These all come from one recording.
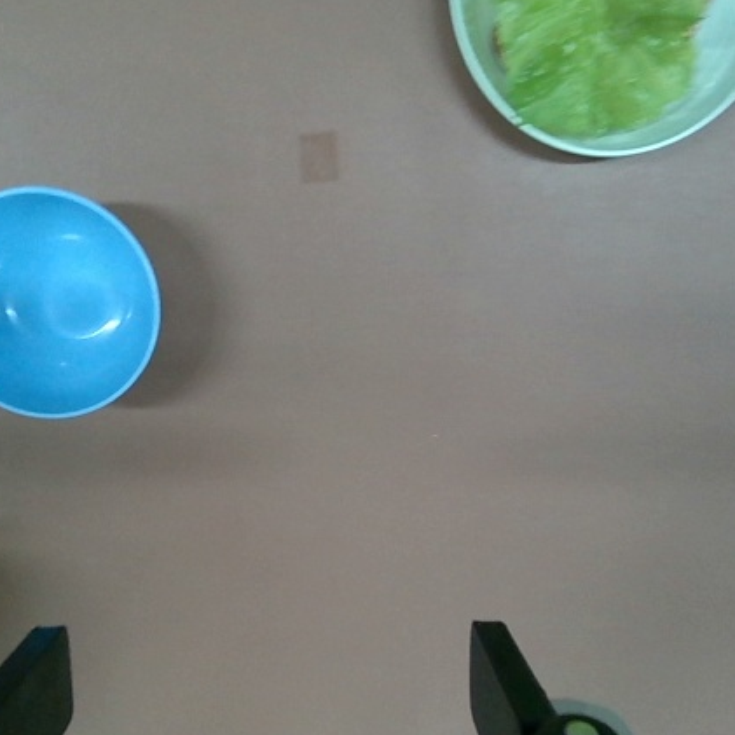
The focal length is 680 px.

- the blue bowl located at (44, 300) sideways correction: 16.6cm left
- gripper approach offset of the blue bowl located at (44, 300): 28.1cm
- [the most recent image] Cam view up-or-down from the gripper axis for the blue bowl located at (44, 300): up
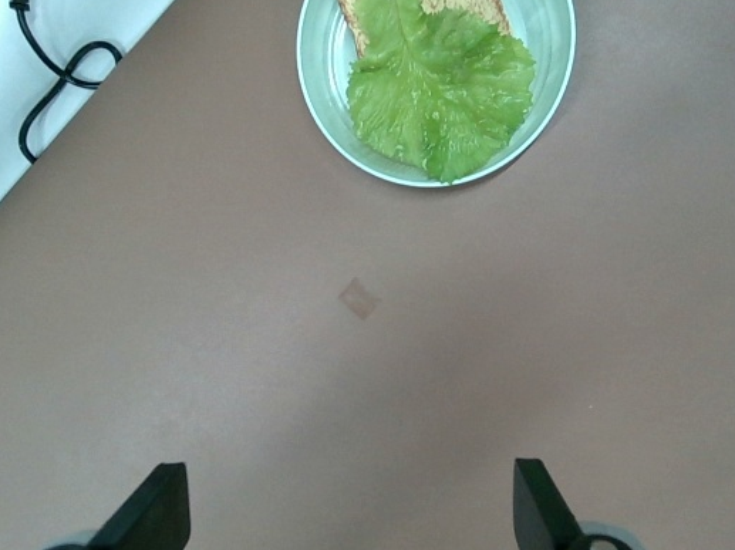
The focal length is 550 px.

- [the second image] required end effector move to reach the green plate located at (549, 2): 12.2cm right; 22.4cm up; 23.7cm forward
